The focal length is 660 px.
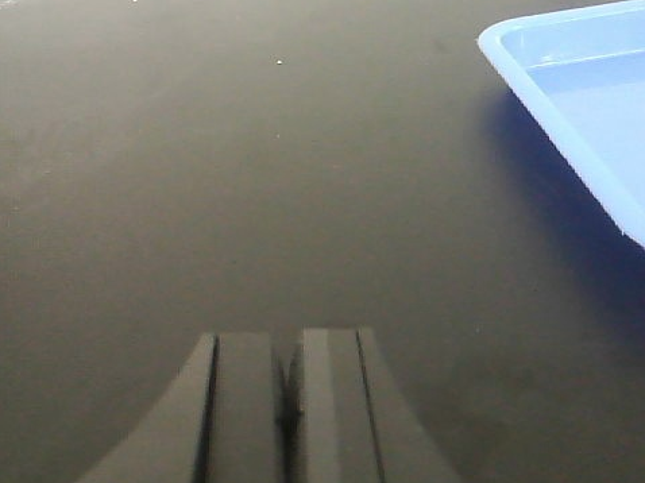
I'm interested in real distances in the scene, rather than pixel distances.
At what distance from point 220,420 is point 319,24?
0.511 meters

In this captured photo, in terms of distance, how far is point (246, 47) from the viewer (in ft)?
1.750

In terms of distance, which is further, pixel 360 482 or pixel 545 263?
pixel 545 263

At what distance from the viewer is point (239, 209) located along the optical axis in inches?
14.14

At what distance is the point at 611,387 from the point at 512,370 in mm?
34

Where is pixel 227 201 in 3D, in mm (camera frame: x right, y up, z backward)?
(-53, 22, -366)

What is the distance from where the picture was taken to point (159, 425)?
86mm

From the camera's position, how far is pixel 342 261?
0.318 meters

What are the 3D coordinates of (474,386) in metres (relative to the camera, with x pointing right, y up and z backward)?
(0.056, -0.054, -0.255)

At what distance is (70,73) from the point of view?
0.530 m

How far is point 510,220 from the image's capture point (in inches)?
12.91

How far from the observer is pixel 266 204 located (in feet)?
1.182

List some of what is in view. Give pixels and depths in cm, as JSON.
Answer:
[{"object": "black bench", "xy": [141, 184], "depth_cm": 38.9}]

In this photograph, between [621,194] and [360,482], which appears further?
[621,194]

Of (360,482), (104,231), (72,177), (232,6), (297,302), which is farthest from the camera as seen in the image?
(232,6)

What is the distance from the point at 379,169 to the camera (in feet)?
1.229

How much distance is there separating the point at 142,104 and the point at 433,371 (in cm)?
31.0

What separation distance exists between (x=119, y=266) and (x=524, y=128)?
0.239 metres
